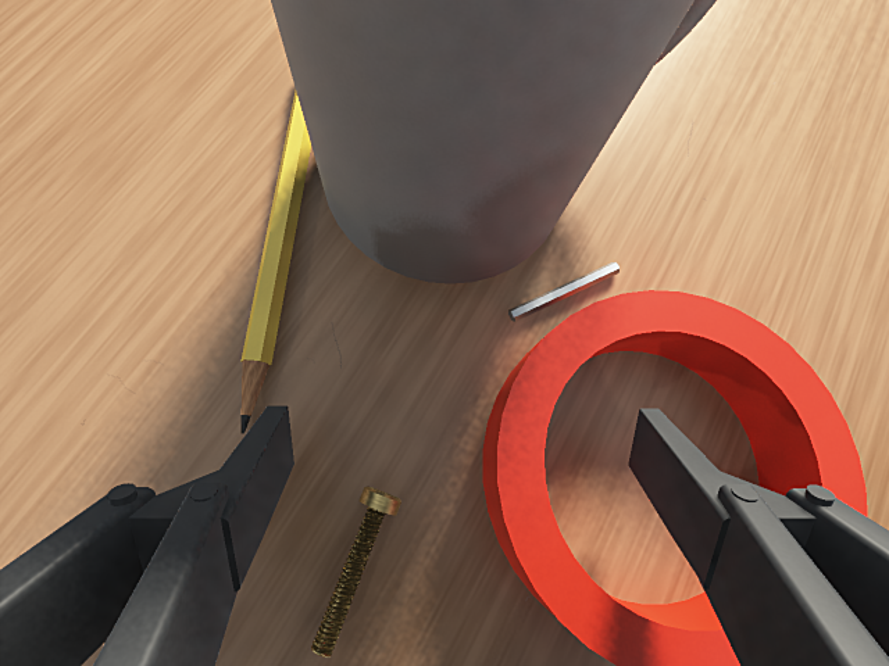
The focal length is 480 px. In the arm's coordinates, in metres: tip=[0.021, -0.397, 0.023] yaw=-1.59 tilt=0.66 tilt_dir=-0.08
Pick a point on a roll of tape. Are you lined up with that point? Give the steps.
Roll of tape: at (750, 385)
Spot straight below the gripper: (457, 441)
Gap right in the image ≈ 0.088 m
Gap up in the image ≈ 0.017 m
Image right, in the arm's axes = (cos(yaw), sin(yaw)) = (cos(-1.59), sin(-1.59)) = (-0.019, -1.000)
Image up, in the arm's axes = (-sin(yaw), cos(yaw)) = (1.000, -0.019)
Move = gap right · image right + gap up · image up = 0.088 · (-0.019, -1.000) + 0.017 · (1.000, -0.019) = (0.015, -0.088) m
Goal = tip + move = (0.021, -0.397) + (0.015, -0.088) = (0.036, -0.485) m
Length of the move = √(0.015² + (-0.088)²) = 0.089 m
Lined up (within 0.02 m)? 0.089 ≥ 0.02, so no
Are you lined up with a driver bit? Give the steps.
Driver bit: at (563, 292)
Spot straight below the gripper: (457, 441)
Gap right in the image ≈ 0.036 m
Gap up in the image ≈ 0.049 m
Image right, in the arm's axes = (cos(yaw), sin(yaw)) = (cos(-1.59), sin(-1.59)) = (-0.019, -1.000)
Image up, in the arm's axes = (-sin(yaw), cos(yaw)) = (1.000, -0.019)
Move = gap right · image right + gap up · image up = 0.036 · (-0.019, -1.000) + 0.049 · (1.000, -0.019) = (0.048, -0.037) m
Goal = tip + move = (0.021, -0.397) + (0.048, -0.037) = (0.069, -0.434) m
Length of the move = √(0.048² + (-0.037)²) = 0.061 m
Lined up (within 0.02 m)? 0.061 ≥ 0.02, so no
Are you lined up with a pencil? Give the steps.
Pencil: at (274, 262)
Spot straight below the gripper: (457, 441)
Gap right in the image ≈ -0.057 m
Gap up in the image ≈ 0.054 m
Image right, in the arm's axes = (cos(yaw), sin(yaw)) = (cos(-1.59), sin(-1.59)) = (-0.019, -1.000)
Image up, in the arm's axes = (-sin(yaw), cos(yaw)) = (1.000, -0.019)
Move = gap right · image right + gap up · image up = -0.057 · (-0.019, -1.000) + 0.054 · (1.000, -0.019) = (0.055, 0.056) m
Goal = tip + move = (0.021, -0.397) + (0.055, 0.056) = (0.076, -0.341) m
Length of the move = √(0.055² + 0.056²) = 0.078 m
Lined up (within 0.02 m)? 0.078 ≥ 0.02, so no
